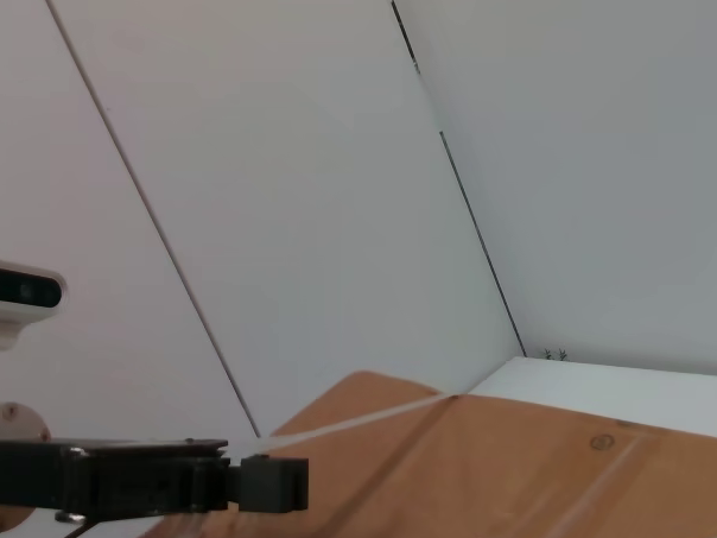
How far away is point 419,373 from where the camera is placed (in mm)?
1036

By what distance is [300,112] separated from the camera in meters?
0.929

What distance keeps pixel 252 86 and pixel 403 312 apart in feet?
1.219

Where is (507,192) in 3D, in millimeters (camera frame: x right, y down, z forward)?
(212, -108, 1022)

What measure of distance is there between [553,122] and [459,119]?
17.0cm

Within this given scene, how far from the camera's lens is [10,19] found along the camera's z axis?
72.6cm

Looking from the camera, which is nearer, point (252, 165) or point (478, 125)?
point (252, 165)

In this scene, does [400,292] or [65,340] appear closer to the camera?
[65,340]

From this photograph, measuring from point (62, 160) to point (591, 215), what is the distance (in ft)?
2.048

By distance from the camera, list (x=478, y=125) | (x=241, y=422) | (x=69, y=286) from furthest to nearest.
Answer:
(x=478, y=125) > (x=241, y=422) > (x=69, y=286)

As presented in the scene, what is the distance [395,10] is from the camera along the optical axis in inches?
40.90

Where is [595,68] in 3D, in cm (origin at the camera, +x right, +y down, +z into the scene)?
(27.0, -22.9, 82.3)

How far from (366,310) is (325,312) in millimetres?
67

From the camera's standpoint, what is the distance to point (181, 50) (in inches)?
32.74

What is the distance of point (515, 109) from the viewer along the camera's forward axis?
945mm

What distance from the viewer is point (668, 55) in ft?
2.447

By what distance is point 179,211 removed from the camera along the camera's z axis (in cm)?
82.7

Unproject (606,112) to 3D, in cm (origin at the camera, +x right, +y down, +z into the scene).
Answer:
(28.5, -18.1, 83.3)

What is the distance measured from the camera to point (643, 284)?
89.0 cm

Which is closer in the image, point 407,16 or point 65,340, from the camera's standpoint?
point 65,340

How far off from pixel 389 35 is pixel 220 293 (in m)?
0.452

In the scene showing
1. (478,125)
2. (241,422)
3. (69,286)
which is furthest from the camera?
(478,125)

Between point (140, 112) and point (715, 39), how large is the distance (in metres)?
0.599
